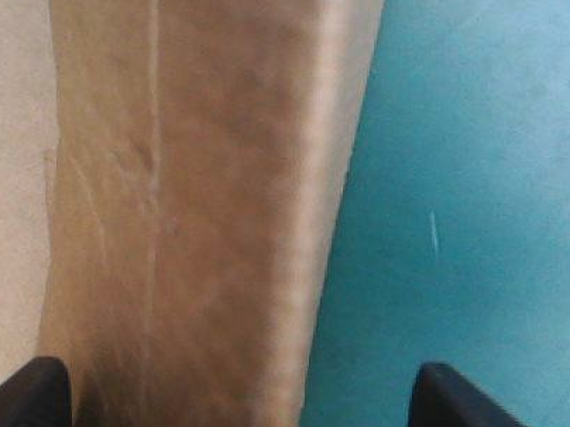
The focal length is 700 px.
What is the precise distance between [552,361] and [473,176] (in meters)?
0.046

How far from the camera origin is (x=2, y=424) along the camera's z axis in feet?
0.295

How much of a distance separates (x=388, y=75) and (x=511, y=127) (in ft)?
0.094

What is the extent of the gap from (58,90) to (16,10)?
24mm

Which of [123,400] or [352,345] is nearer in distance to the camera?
[123,400]

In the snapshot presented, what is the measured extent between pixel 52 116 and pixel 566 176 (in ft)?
0.400

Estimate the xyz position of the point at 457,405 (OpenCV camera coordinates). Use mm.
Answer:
(25, 28, 103)

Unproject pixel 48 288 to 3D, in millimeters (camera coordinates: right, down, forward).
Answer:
(-63, 20, 180)

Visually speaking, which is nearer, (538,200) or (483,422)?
(483,422)

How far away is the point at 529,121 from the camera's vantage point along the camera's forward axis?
0.512 feet

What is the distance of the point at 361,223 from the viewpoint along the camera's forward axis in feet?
0.548

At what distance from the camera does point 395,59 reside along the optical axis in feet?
0.520

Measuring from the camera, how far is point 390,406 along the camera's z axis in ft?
0.572

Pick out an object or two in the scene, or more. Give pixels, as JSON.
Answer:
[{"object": "box", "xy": [191, 245]}]

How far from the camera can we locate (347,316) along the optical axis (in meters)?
0.172

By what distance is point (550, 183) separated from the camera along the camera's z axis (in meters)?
0.158

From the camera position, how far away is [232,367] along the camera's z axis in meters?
0.094
